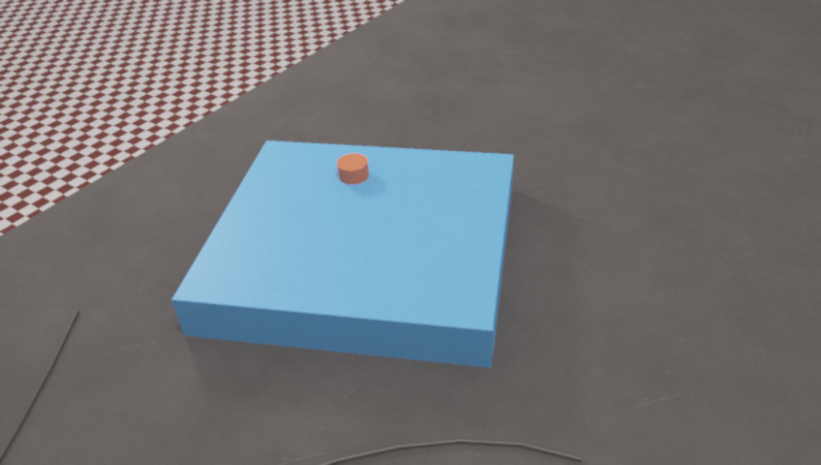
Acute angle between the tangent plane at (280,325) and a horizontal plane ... 90°
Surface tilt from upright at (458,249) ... 90°
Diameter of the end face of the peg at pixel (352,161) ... 0.025 m
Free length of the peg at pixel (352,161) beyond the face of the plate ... 0.013 m
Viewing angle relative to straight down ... 50°
